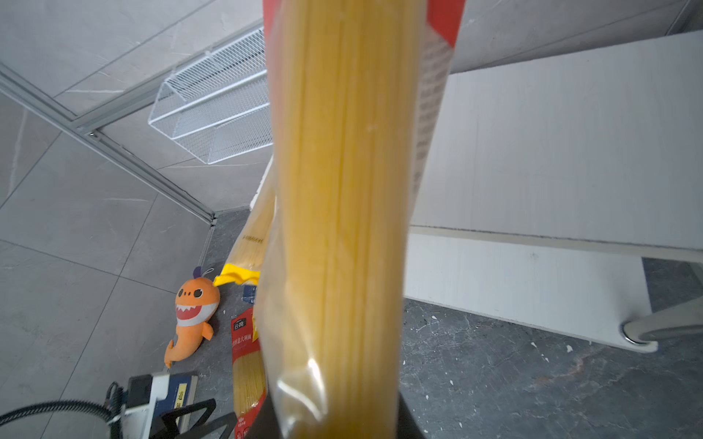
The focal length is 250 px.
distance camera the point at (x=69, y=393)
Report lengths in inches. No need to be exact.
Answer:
Approx. 22 in.
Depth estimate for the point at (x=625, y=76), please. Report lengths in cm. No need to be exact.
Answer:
Approx. 22 cm.
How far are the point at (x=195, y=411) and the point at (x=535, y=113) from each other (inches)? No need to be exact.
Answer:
Approx. 26 in.
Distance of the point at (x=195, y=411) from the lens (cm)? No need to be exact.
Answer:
Approx. 46 cm.
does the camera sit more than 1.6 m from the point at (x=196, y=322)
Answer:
No.
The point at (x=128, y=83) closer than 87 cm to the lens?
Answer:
Yes.
